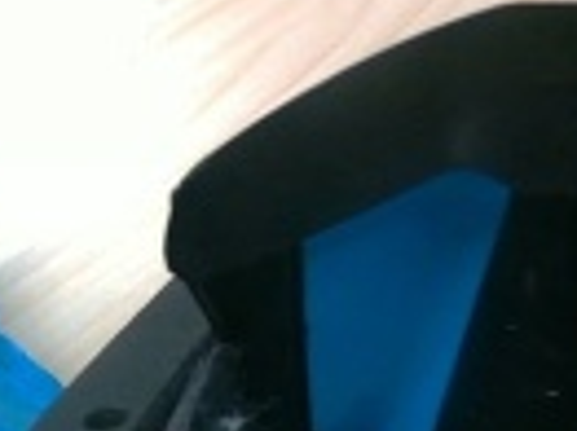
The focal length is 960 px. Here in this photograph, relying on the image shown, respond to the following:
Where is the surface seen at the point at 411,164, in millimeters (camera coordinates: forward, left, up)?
(65, -8, 3)

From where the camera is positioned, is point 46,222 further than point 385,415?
Yes

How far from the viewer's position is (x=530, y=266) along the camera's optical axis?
7.2cm

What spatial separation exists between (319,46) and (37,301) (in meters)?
0.126

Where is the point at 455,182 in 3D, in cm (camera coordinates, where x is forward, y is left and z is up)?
(7.1, -1.3, 0.2)

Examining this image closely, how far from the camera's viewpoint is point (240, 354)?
8.1 cm

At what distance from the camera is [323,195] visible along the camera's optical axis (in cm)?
6.9

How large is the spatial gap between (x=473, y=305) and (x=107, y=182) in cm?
24.2

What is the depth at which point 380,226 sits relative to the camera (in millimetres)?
74

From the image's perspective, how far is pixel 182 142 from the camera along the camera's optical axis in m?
0.313

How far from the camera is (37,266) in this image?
0.945ft

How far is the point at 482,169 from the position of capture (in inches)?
2.48

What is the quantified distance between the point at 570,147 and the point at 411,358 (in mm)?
24

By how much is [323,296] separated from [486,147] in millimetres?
21

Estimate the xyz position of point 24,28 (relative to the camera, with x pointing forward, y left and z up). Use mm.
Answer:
(361, 88, 64)

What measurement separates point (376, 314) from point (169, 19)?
293 mm

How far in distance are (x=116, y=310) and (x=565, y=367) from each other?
211 millimetres

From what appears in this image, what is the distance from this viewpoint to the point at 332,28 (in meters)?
0.341

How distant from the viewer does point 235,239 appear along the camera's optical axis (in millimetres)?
74
